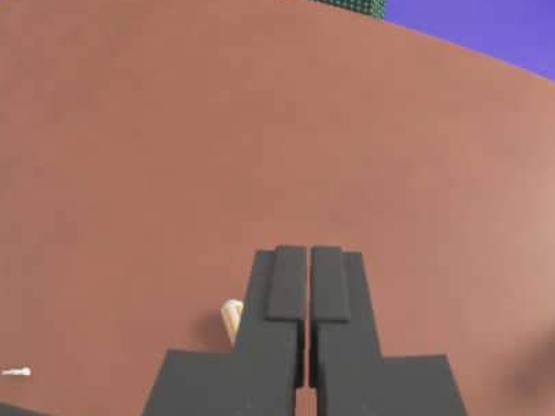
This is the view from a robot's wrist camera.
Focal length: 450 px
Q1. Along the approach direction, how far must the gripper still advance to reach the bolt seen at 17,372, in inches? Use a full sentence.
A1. The approach depth from the fingertips to the bolt seen at 17,372 is about 2.4 inches.

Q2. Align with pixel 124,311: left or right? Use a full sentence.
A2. Relative to my fingers, pixel 124,311 is on my left.

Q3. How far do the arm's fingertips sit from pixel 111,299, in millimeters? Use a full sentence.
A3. Pixel 111,299 sits 185 millimeters from the gripper's fingertips.

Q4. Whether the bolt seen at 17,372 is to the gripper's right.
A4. no

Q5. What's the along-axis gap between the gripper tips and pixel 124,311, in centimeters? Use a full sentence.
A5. Pixel 124,311 lies ahead of the gripper tips, along the gripper axis, by 10.1 centimeters.

